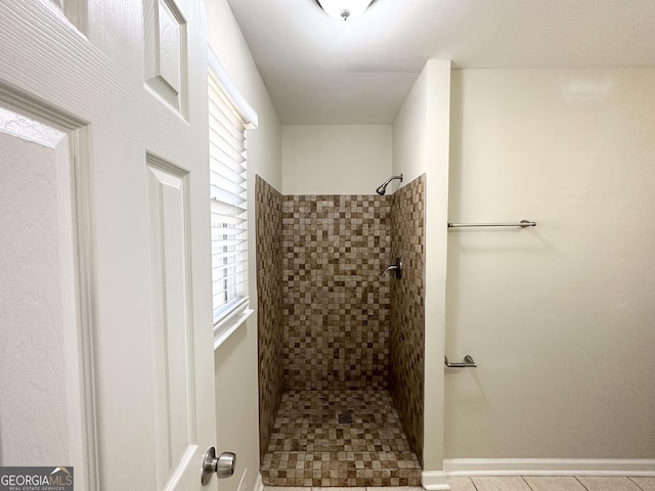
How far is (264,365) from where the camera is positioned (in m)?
1.77

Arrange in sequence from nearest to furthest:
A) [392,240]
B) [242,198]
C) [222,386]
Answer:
[222,386] → [242,198] → [392,240]

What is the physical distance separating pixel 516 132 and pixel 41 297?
2.04 m

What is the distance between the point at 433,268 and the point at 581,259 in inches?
34.6

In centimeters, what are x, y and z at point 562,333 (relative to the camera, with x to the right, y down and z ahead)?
(136, 51, 172)

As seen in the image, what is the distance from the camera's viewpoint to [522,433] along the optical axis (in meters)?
1.74

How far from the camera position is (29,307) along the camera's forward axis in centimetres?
26

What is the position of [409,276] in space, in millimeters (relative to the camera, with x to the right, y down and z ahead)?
(542, 205, 1953)

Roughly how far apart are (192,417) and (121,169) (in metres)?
0.48

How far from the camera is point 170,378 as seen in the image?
50 centimetres

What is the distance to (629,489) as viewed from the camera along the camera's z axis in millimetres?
1646

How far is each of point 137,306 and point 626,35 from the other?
218 centimetres

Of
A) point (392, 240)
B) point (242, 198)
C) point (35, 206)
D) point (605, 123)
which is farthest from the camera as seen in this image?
point (392, 240)

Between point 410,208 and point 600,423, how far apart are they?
1670 mm

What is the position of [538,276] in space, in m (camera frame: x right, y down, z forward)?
(1.21, 0.18, 1.70)

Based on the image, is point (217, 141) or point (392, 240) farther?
point (392, 240)

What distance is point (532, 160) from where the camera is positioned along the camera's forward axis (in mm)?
1673

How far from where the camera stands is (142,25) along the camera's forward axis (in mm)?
423

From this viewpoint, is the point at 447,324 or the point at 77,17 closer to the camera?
the point at 77,17

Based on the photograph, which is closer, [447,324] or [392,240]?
[447,324]

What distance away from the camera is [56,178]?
0.29 meters

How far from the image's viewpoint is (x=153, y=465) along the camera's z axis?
1.43 feet

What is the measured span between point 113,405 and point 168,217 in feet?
0.90
